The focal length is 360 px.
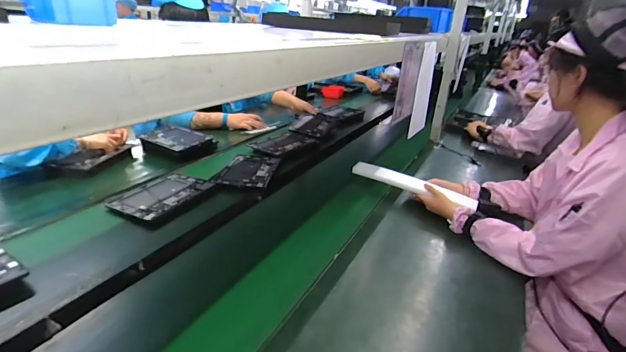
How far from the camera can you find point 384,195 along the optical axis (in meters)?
1.105

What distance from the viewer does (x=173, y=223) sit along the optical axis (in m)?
0.909

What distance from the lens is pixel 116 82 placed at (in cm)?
25.8

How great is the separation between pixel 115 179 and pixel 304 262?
723 millimetres

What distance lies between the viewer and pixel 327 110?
79.09 inches

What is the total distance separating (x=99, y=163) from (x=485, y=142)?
1.529 meters

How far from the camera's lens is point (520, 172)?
5.059 feet

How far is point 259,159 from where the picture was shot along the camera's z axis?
4.290 feet

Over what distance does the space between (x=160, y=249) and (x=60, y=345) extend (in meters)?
0.264

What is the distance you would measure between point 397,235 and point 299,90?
1.133 meters

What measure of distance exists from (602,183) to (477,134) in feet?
3.385

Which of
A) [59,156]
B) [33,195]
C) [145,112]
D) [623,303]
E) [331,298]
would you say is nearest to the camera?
[145,112]

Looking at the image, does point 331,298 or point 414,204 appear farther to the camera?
point 414,204

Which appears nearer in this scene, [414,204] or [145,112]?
[145,112]

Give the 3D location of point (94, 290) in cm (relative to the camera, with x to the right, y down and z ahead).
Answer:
(-40.9, 21.5, 68.1)

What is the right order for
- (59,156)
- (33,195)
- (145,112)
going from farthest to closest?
(59,156), (33,195), (145,112)

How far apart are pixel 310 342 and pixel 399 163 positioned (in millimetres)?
922

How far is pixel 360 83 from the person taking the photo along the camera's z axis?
2.690 meters

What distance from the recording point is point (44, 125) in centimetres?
22.5

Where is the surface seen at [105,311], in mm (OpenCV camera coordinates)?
(-361, 237, 634)

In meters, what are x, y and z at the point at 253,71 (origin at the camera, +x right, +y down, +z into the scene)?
(-0.063, -0.112, 0.386)

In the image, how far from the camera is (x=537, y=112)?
144.1 centimetres

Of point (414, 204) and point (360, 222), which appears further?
point (414, 204)
